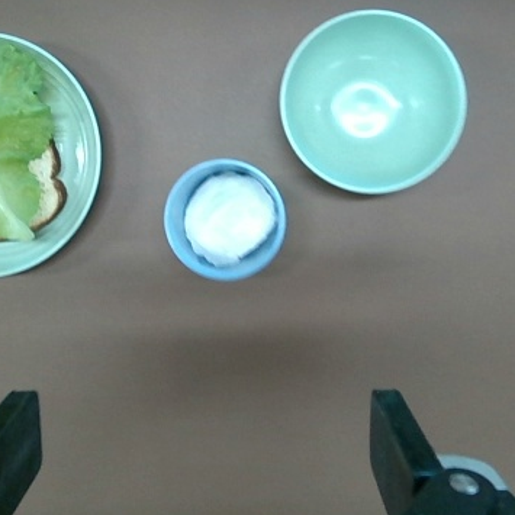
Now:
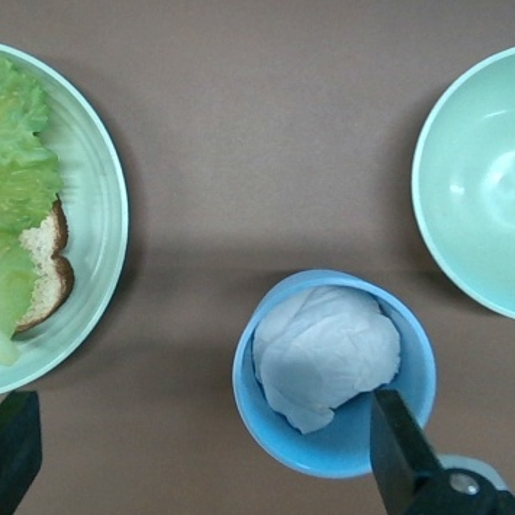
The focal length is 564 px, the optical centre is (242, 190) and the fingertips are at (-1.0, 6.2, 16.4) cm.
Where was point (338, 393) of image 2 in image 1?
[243, 248]
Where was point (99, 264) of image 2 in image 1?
[83, 182]
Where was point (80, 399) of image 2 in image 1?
[76, 277]
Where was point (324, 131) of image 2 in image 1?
[232, 81]
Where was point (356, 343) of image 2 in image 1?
[252, 214]
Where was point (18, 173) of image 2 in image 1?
[24, 121]
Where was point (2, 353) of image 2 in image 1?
[23, 234]
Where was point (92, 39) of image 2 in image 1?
[68, 28]
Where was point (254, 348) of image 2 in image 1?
[185, 221]
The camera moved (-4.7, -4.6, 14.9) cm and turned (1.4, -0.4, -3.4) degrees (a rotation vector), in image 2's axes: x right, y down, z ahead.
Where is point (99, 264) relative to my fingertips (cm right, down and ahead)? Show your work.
In image 1: (83, 182)
Lens distortion: small
With the camera's turn undone = (83, 182) rotated by (-1.4, 0.4, 3.4) degrees = (88, 186)
Disparity in y = 186 − 264 = -78 px
Pixels from centre = 186 − 190 = -4 px
Depth = (focal length × move down − pixels from centre × move ahead) ÷ disparity = (564 × (-4.6) − (-4) × 14.9) ÷ (-78) = (-2594.4 − (-59.6)) ÷ (-78) = -2534.8 ÷ (-78) = 32.5 cm
Right of the camera = (x − centre x) × depth ÷ focal length = (99 − 242) × 32.5 ÷ 564 = -8.2 cm
Down from the camera = (y − centre y) × depth ÷ focal length = (264 − 190) × 32.5 ÷ 564 = 4.3 cm
Offset = (right, down, depth) − fingertips = (-8.2, 4.3, 32.5) − (-1.0, 6.2, 16.4) = (-7.2, -1.9, 16.1) cm
Would the fingertips close on that exact spot? no
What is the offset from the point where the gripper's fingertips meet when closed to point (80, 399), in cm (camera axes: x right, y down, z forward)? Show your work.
In image 1: (76, 277)
Lens distortion: small
With the camera's turn undone = (76, 277) rotated by (-1.4, 0.4, 3.4) degrees = (74, 281)
Disparity in y = 281 − 399 = -118 px
Pixels from centre = 281 − 190 = 91 px
Depth = (focal length × move down − pixels from centre × move ahead) ÷ disparity = (564 × (-4.6) − 91 × 14.9) ÷ (-118) = (-2594.4 − 1355.9) ÷ (-118) = -3950.3 ÷ (-118) = 33.5 cm
Right of the camera = (x − centre x) × depth ÷ focal length = (80 − 242) × 33.5 ÷ 564 = -9.6 cm
Down from the camera = (y − centre y) × depth ÷ focal length = (399 − 190) × 33.5 ÷ 564 = 12.4 cm
Offset = (right, down, depth) − fingertips = (-9.6, 12.4, 33.5) − (-1.0, 6.2, 16.4) = (-8.6, 6.2, 17.1) cm
Would the fingertips close on that exact spot? no
